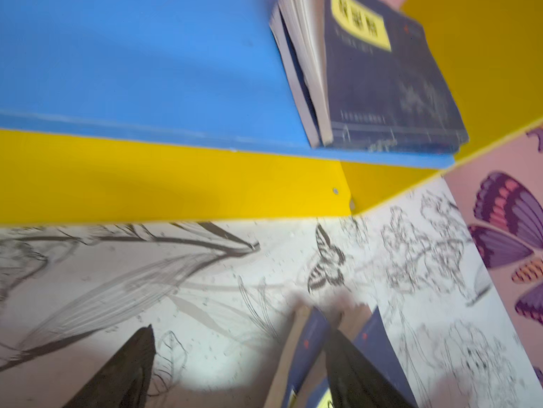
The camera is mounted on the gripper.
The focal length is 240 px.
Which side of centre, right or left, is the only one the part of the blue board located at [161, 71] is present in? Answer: Left.
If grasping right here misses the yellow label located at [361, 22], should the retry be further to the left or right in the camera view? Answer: Right.
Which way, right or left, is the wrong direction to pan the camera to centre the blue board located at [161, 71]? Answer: Right.
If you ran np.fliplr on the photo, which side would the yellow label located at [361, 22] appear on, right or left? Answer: Left.
